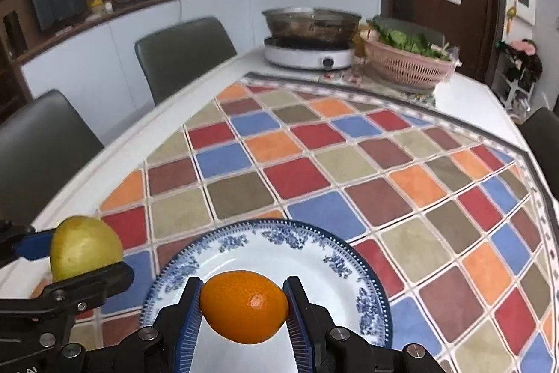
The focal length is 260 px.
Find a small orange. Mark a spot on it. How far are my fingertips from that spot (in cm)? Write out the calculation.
Where the fingertips would meet: pixel (245, 286), depth ≈ 12.9 cm
Small orange: pixel (245, 307), depth ≈ 9.5 cm
Forward = object depth - fingertip depth = 9.5 - 12.9 = -3.4 cm
Right of the fingertips ≈ 0.0 cm
Down from the fingertips ≈ -0.1 cm
Straight-line distance = √(forward² + right² + down²) = √((-3.4)² + 0.0² + (-0.1)²) = 3.4 cm
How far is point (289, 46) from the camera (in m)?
0.540
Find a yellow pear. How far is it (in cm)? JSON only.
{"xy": [85, 243], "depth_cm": 12.3}
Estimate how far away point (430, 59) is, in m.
0.365
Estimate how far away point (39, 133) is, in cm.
56.4
